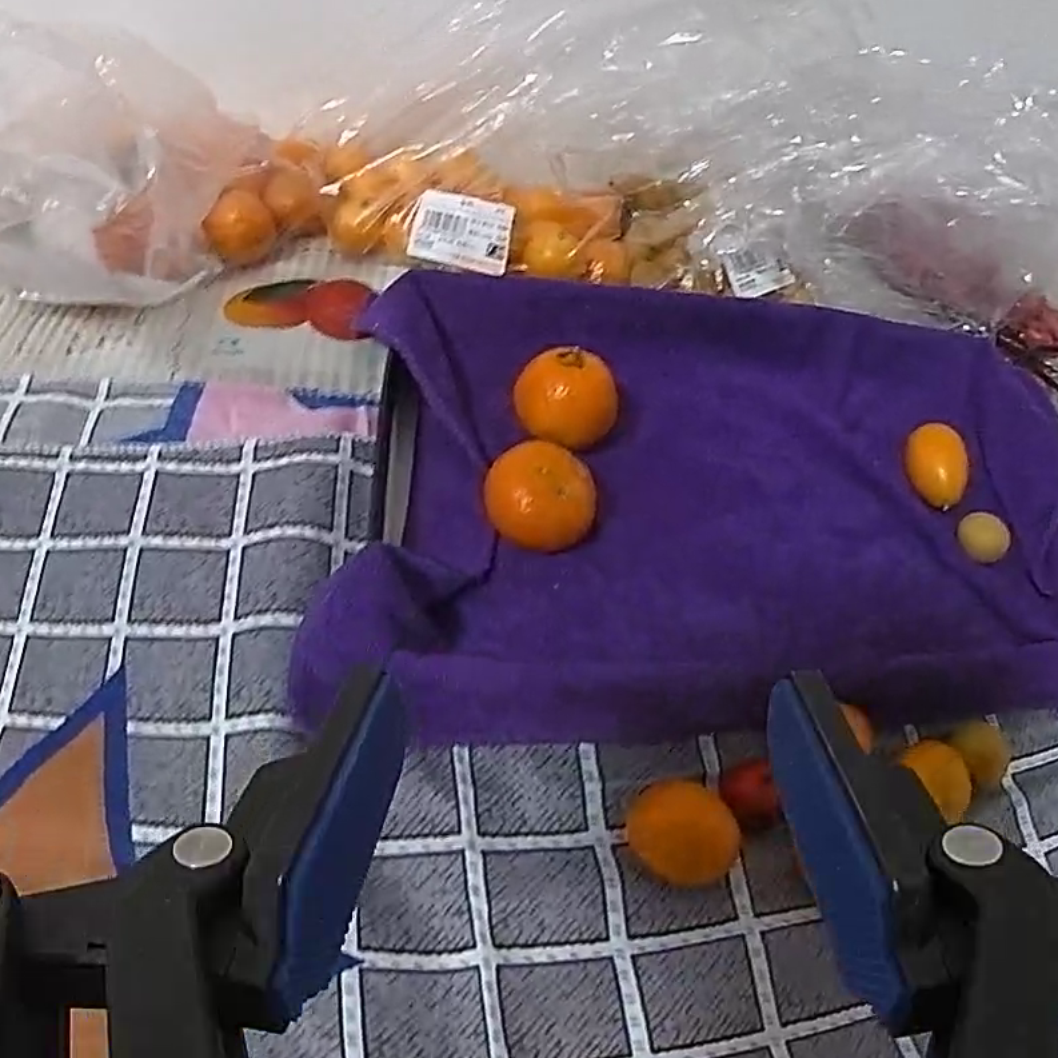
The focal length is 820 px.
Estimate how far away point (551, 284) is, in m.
0.379
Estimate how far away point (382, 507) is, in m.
0.292
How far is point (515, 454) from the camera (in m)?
0.300
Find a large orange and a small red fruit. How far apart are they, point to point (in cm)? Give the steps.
Large orange: pixel (537, 487), depth ≈ 29.3 cm
Small red fruit: pixel (745, 783), depth ≈ 24.9 cm
Difference across the image ≈ 11.8 cm
Depth difference = 29.3 - 24.9 = 4.4 cm
Straight-line distance = √(difference across the image² + depth difference²) = √(11.8² + 4.4²) = 12.6 cm
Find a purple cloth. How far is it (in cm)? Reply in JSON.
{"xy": [759, 542], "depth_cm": 33.4}
